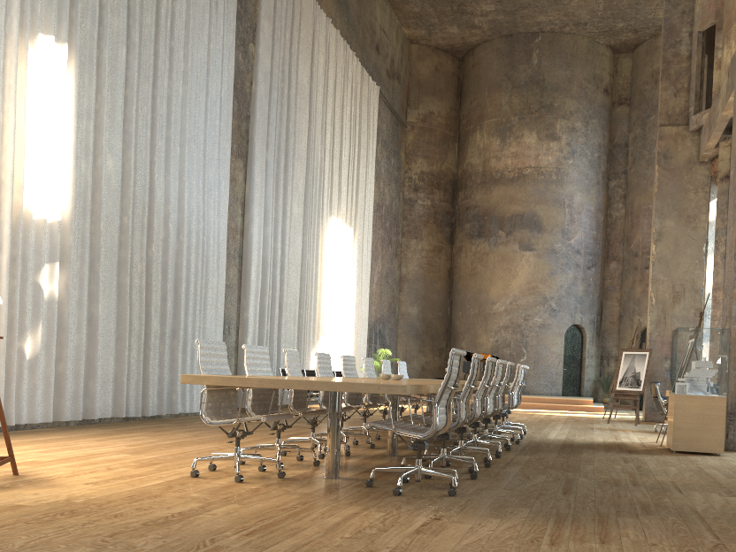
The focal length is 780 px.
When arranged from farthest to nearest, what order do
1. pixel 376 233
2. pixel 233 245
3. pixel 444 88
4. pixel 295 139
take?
pixel 444 88, pixel 376 233, pixel 295 139, pixel 233 245

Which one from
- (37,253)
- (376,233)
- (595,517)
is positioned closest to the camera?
(595,517)

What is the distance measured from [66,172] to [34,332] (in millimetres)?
1968

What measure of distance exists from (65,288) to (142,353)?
1.79 m

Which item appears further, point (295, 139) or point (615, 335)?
point (615, 335)

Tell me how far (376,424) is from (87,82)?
6664mm

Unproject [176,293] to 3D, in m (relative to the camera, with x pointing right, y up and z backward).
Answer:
(-2.85, -0.27, -11.77)

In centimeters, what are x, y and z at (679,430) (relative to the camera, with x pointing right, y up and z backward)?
(381, -187, -923)

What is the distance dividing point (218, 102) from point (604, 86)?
1624 cm

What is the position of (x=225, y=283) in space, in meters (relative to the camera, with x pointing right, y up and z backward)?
(-2.42, -0.14, -13.38)

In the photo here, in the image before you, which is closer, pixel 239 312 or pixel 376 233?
pixel 239 312

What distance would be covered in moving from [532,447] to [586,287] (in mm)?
16172

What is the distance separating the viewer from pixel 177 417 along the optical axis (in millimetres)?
11850

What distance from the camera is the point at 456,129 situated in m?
27.3

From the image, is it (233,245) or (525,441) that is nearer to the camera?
(525,441)

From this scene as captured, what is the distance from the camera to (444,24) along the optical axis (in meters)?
25.0

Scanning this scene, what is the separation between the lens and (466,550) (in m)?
3.55

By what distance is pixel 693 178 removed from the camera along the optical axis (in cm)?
1709

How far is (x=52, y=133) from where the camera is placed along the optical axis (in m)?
9.32

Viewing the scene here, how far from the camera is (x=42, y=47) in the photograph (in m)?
9.22

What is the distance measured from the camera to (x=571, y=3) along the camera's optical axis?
23272 mm

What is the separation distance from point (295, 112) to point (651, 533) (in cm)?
1353

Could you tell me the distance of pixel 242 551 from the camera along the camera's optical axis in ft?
11.1
